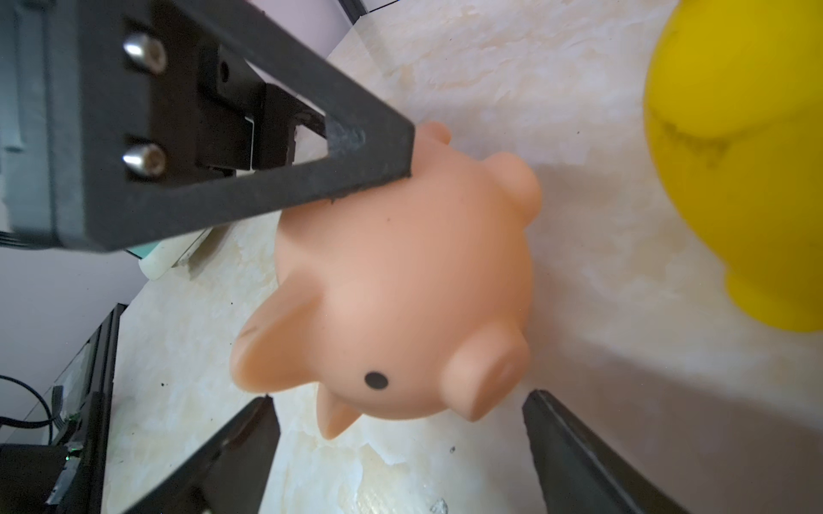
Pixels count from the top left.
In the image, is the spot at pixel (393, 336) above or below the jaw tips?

above

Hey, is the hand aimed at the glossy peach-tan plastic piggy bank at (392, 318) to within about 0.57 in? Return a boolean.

false

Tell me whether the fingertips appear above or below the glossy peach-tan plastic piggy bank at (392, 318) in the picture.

below

